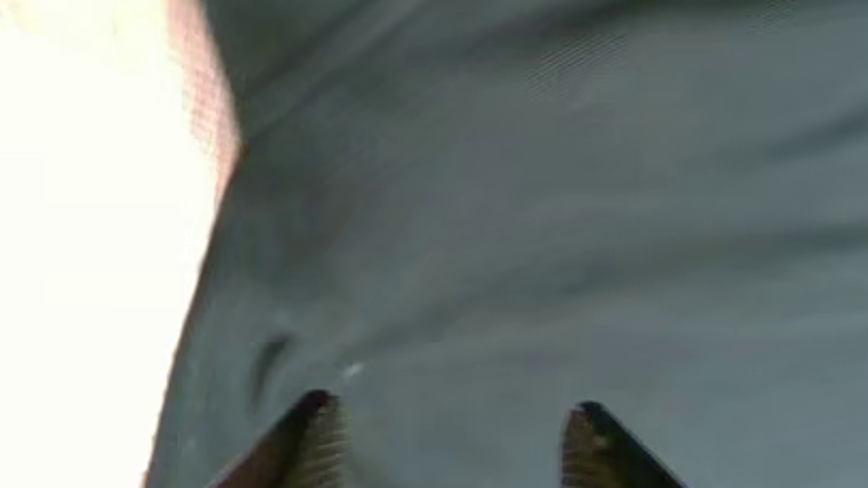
- What's the lateral misalignment of the dark fabric located at x=680, y=54 relative to the jaws, in cm? Roughly is fine.
= right 6
- 6.8 centimeters forward along the gripper axis — would that still leave it short of the dark fabric located at x=680, y=54? Reply YES or NO.
= YES
- How far up or down in the gripper frame must the TCP shift to be aligned with the dark fabric located at x=680, y=54, in cm? Roughly is fine.
= up 2
